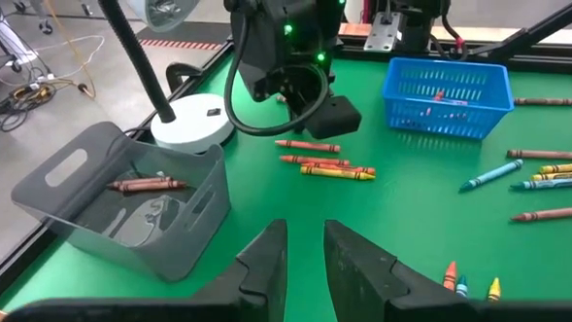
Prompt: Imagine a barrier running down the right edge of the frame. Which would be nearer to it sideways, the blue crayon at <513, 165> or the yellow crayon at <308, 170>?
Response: the blue crayon

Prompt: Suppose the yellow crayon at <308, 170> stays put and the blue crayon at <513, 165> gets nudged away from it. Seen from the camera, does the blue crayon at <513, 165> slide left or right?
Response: right

